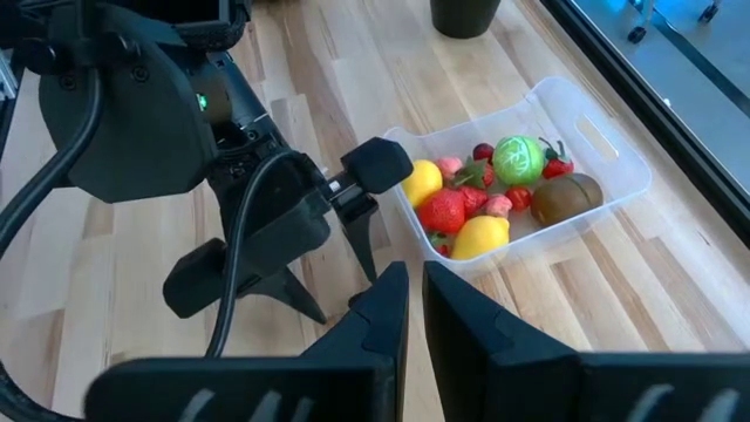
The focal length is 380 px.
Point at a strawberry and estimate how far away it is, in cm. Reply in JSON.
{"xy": [441, 212], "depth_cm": 35.3}
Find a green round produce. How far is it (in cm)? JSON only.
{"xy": [519, 154], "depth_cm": 36.4}
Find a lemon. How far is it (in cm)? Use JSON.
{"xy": [423, 183], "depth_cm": 36.3}
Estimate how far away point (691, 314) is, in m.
0.327
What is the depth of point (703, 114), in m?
1.705
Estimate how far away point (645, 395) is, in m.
0.035
